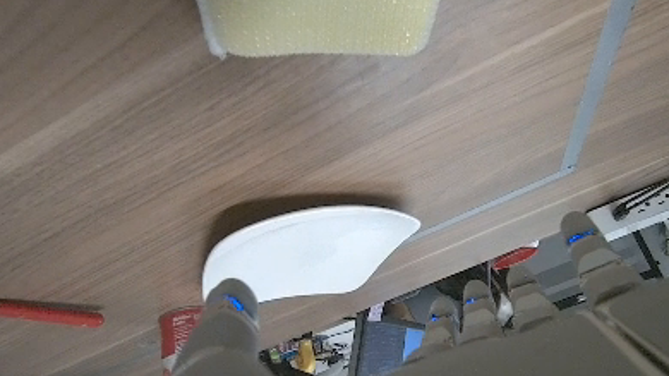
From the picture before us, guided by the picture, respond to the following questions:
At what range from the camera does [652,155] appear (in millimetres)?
460

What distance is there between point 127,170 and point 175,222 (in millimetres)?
70

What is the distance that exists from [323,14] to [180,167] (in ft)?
0.482

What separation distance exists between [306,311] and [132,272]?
12.99 inches

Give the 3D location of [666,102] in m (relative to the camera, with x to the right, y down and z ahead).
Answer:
(0.334, -0.080, 0.356)

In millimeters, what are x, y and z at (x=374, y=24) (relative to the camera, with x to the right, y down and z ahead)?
(20, -68, 185)

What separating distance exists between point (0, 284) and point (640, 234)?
8.076ft

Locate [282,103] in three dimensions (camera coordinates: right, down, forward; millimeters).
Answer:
(-30, -45, 246)

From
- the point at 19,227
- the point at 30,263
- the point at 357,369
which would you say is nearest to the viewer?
the point at 19,227

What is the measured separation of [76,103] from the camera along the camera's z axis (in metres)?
0.217

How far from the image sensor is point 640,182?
0.542 m

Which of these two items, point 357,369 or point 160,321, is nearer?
point 160,321

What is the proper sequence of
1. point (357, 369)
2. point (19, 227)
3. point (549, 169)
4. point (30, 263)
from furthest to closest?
point (357, 369)
point (549, 169)
point (30, 263)
point (19, 227)

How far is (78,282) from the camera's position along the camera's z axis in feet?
1.207

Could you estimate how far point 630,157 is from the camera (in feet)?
1.467

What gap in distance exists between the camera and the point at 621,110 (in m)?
0.348

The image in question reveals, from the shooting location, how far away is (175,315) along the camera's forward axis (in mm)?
482

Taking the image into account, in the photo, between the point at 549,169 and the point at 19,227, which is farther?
the point at 549,169

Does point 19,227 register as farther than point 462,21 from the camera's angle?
Yes

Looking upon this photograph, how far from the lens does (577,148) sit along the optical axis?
390 millimetres

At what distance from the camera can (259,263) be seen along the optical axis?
0.401 m

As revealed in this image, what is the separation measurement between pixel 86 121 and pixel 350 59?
0.145 metres

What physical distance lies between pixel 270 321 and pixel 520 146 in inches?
18.78
